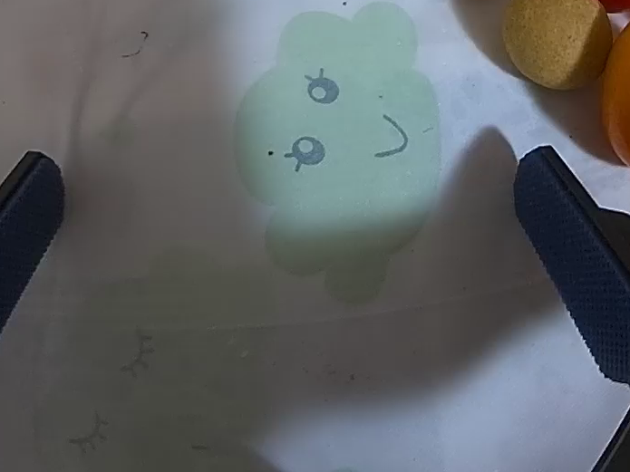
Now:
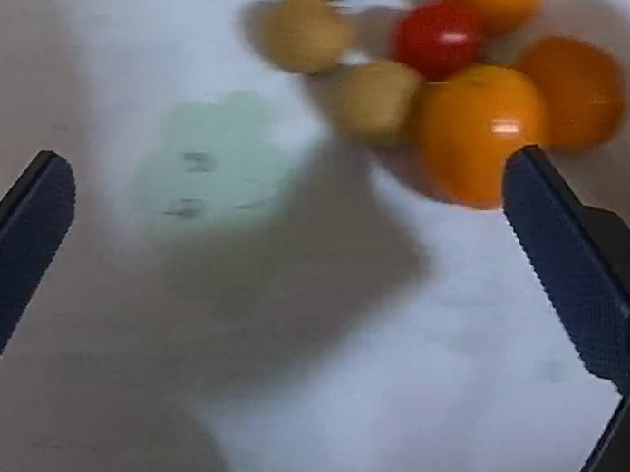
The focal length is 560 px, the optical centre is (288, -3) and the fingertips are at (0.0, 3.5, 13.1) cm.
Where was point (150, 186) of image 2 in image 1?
[257, 116]
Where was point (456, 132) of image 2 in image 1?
out of view
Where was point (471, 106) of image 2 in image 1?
out of view
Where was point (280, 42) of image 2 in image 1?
out of view
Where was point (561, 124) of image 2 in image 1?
out of view
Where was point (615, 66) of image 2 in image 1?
out of view
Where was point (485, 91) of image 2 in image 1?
out of view
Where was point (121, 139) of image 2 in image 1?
[220, 53]
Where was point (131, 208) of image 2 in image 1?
[231, 144]
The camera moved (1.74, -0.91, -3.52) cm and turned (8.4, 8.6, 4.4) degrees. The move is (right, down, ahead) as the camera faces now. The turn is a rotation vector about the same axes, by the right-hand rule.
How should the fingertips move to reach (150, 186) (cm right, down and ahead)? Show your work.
Match in image 1: (257, 116)
Lens distortion: too large to triangulate
Estimated depth ~ 15.0 cm
Right of the camera ~ -3.9 cm
Down from the camera ~ 5.4 cm
From the fingertips = (right, down, depth) - fingertips = (-3.9, 5.4, 15.0) - (0.0, 3.5, 13.1) = (-3.9, 1.9, 1.9) cm
Is that point where the fingertips would close? no
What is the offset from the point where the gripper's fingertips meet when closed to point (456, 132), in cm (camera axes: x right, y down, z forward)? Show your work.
Match in image 1: out of view, so can't triangulate
Estimated depth ~ 13.2 cm
Right of the camera ~ 4.2 cm
Down from the camera ~ 3.4 cm
From the fingertips = (right, down, depth) - fingertips = (4.2, 3.4, 13.2) - (0.0, 3.5, 13.1) = (4.2, -0.1, 0.1) cm
Is that point where the fingertips would close? maybe
